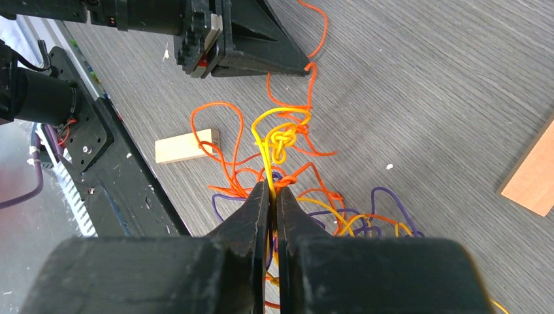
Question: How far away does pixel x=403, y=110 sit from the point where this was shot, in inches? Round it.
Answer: 9 in

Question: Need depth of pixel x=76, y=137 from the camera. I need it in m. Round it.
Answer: 0.37 m

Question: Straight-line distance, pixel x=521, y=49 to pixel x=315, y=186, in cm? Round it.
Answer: 18 cm

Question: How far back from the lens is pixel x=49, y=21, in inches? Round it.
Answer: 17 in

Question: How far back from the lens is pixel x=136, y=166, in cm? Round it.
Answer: 33 cm

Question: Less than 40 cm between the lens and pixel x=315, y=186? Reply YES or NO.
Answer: YES

